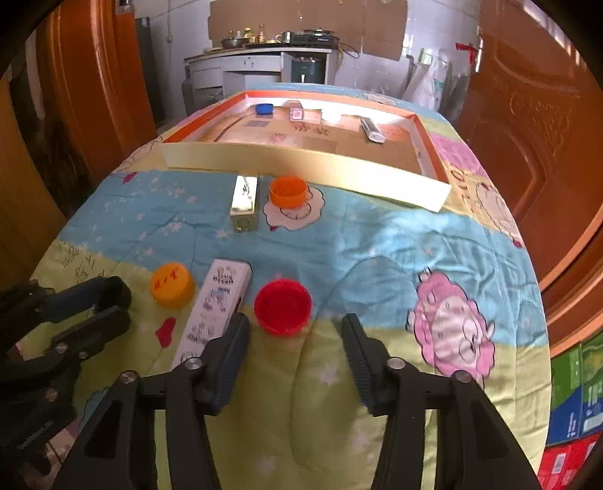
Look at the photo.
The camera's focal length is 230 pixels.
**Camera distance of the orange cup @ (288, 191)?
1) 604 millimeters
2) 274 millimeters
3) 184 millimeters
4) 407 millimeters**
3) 184 millimeters

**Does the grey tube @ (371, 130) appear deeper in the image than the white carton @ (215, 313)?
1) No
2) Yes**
2) Yes

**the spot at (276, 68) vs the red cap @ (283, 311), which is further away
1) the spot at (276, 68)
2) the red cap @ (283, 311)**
1) the spot at (276, 68)

